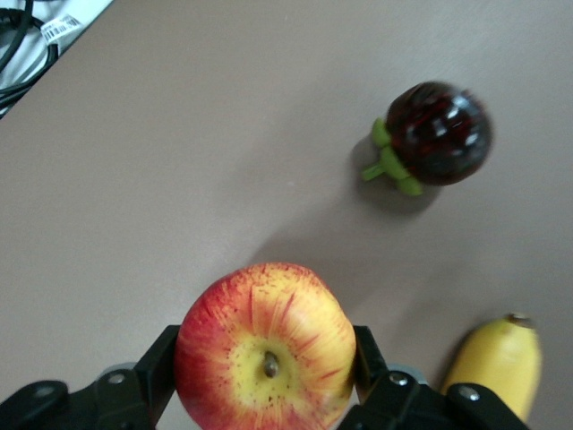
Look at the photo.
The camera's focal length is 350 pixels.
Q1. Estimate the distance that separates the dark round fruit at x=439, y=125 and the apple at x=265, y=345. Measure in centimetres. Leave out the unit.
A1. 14.4

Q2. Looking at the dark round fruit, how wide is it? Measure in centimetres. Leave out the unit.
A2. 5.1

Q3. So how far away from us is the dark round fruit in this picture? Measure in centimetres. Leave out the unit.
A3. 18.6

